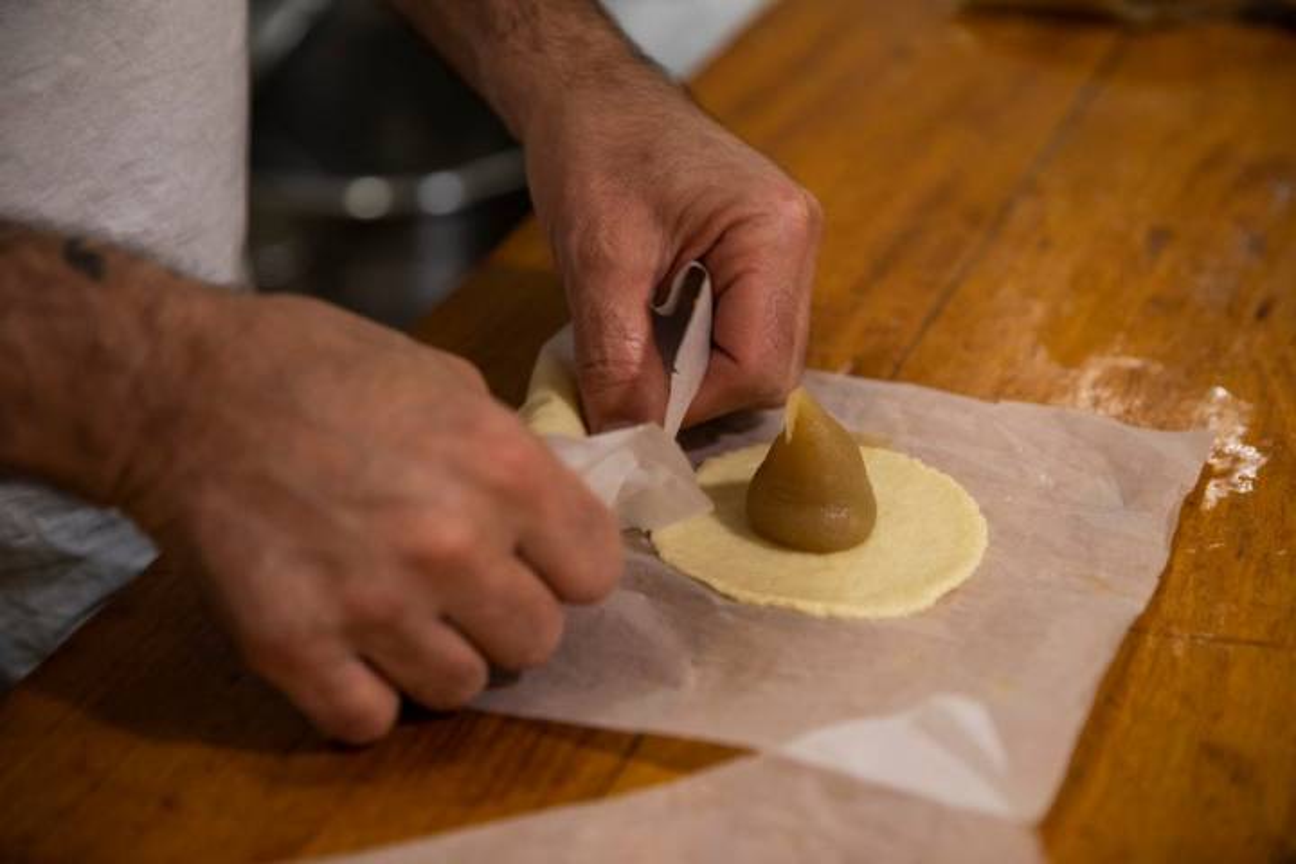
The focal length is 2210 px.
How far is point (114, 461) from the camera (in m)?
0.664
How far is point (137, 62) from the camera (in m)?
0.836
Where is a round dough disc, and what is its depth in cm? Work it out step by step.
Location: (845, 578)
Endpoints: (654, 542), (985, 542)
Size in pixels = 985 − 654 = 331 px
Real size ≈ 11.5 cm
Distance from the camera = focal length × real size ÷ size in pixels = 2210 × 11.5 ÷ 331 = 76.8 cm
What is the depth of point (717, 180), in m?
0.824
